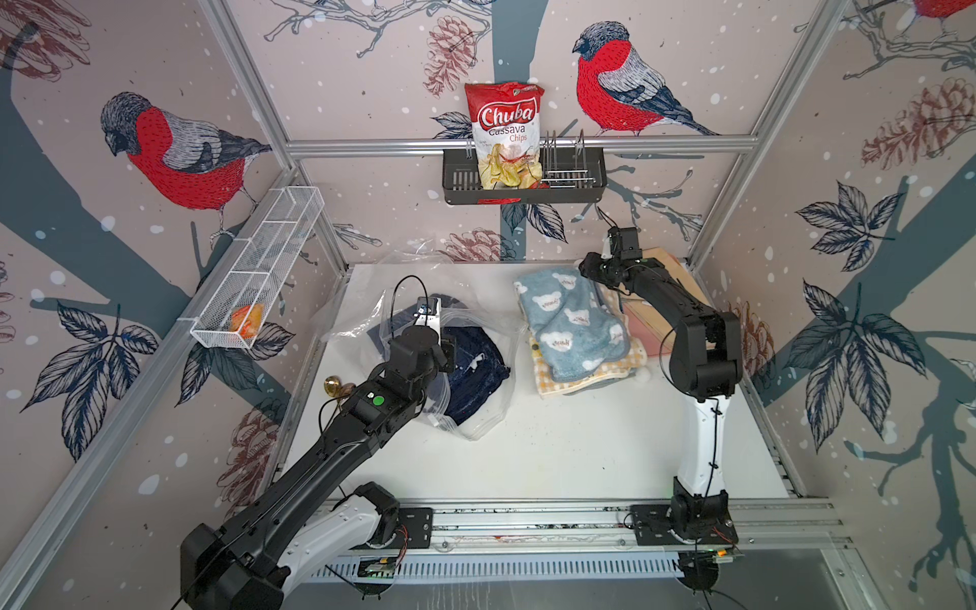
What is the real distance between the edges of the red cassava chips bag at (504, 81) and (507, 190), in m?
0.237
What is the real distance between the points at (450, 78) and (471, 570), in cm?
104.3
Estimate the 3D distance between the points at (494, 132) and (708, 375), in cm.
65.3
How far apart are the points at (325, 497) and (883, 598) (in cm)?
98.7
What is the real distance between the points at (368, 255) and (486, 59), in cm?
71.3
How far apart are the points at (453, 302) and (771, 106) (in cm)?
93.8
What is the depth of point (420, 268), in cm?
122.1
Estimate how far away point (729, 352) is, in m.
0.591
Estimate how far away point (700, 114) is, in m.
0.928
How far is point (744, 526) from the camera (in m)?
0.757
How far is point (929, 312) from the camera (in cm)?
65.2
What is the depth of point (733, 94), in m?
0.885
